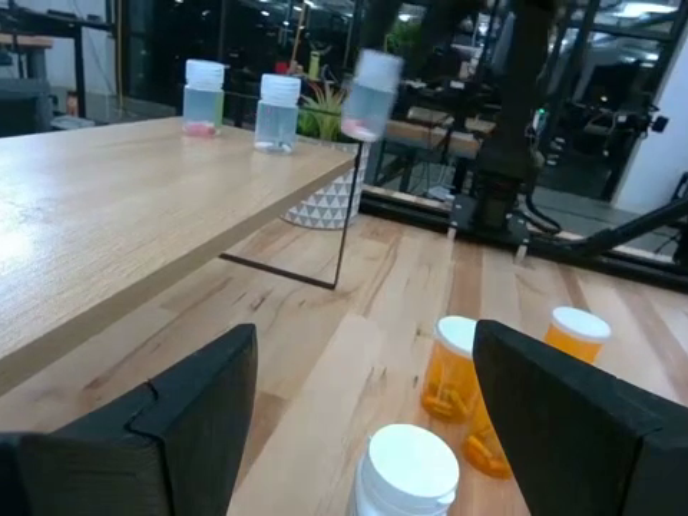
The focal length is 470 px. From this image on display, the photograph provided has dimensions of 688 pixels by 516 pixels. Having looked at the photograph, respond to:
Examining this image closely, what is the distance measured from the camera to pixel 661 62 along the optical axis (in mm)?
3640

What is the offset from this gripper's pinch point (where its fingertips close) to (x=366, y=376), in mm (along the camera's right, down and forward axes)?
(12, 76, 268)

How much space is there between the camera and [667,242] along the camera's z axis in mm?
802

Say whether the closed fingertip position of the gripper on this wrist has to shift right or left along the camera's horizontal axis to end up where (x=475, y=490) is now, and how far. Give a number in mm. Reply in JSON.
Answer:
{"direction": "right", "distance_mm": 77}

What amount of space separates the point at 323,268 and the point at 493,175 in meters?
0.320

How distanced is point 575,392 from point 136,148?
33.6cm

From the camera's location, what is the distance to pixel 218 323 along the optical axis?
1.340 ft

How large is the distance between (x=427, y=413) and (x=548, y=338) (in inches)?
5.10

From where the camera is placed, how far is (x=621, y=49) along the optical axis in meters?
3.671

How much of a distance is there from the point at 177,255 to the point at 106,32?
14.386 ft

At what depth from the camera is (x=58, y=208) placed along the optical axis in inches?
8.27

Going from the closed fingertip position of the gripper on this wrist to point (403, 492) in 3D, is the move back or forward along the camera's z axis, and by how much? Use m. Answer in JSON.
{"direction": "forward", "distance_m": 0.068}

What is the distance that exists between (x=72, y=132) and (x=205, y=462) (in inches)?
13.88

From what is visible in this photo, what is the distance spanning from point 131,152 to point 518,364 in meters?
0.312

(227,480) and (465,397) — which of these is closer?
(227,480)

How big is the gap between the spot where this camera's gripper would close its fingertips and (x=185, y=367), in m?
0.045

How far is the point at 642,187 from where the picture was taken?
3.860 metres

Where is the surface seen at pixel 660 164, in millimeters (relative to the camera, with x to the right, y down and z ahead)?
(2502, -744, 3777)

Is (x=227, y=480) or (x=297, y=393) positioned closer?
(x=227, y=480)

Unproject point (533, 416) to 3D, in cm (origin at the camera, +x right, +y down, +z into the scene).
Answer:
(3.3, 2.8, 8.3)

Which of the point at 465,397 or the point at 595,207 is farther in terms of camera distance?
the point at 595,207

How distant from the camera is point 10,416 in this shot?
0.274 metres

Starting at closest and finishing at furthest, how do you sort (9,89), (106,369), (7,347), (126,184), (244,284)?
(7,347) → (126,184) → (106,369) → (244,284) → (9,89)

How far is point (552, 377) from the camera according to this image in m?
0.078

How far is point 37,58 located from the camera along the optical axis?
326.6cm

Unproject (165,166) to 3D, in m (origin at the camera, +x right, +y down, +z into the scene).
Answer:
(-0.119, -0.060, 0.303)

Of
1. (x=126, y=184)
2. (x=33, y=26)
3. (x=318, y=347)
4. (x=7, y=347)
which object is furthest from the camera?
(x=33, y=26)
